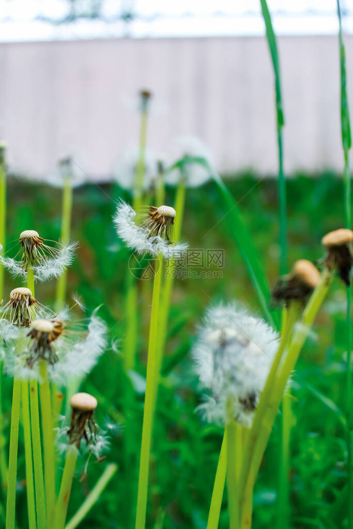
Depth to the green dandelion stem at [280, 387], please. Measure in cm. approximately 24.0 cm
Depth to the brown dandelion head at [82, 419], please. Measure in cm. approximately 24.8 cm
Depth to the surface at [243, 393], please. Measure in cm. approximately 24.6 cm
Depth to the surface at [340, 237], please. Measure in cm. approximately 22.8 cm
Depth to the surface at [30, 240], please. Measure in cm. approximately 26.5 cm
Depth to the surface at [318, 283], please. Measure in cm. approximately 23.0 cm
